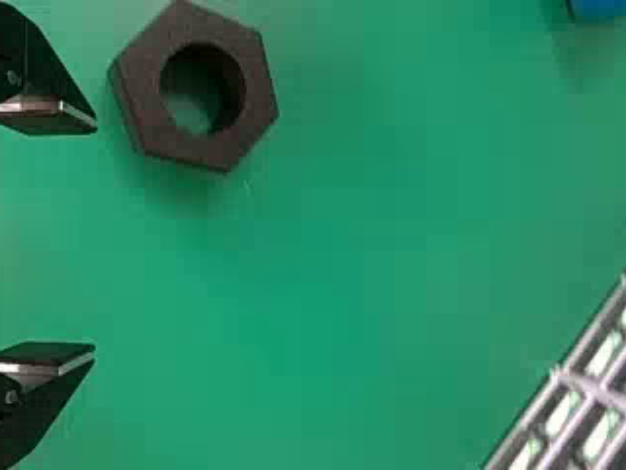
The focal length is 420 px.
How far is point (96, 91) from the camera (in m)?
0.266
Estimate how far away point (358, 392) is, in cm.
40.9
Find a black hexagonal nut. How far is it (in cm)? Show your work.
Pixel: (190, 32)
Opposite edges: (144, 148), (249, 29)
Size in pixels = √((249 - 144)² + (148 - 29)²) = 159 px
Physical size ≈ 9.5 cm
Depth = focal length · physical size / size in pixels = 420 · 9.5 / 159 = 25.1 cm
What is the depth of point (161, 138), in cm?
24.1
